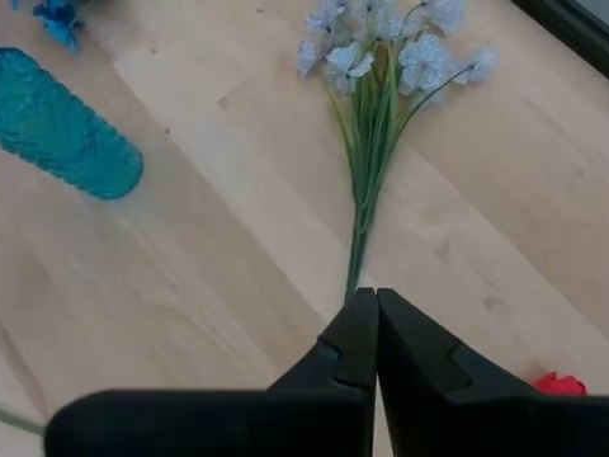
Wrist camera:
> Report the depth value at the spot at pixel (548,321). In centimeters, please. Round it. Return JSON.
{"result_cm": 27}
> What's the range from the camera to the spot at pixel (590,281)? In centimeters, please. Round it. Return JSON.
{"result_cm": 27}
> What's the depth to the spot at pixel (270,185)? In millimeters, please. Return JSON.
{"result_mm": 326}
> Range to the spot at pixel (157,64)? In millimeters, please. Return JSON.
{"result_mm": 372}
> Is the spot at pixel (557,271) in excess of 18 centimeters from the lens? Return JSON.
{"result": true}
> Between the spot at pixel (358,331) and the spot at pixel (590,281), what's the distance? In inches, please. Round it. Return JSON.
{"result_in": 11}
